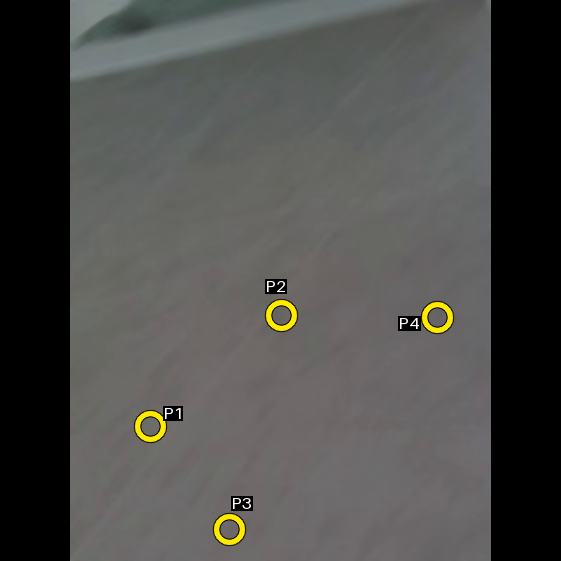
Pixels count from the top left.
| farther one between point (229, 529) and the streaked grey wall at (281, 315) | streaked grey wall at (281, 315) |
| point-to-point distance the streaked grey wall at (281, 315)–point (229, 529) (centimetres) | 23.0 |
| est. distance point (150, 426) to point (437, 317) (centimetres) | 33.7 |
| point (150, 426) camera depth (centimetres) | 57.6 |
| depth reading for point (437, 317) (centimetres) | 60.2 |
